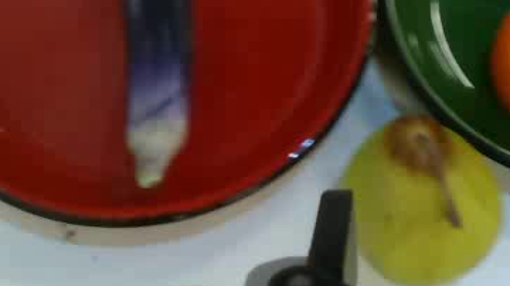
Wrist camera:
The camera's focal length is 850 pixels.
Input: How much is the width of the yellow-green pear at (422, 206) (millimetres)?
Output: 75
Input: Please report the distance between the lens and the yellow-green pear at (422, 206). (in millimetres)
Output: 367
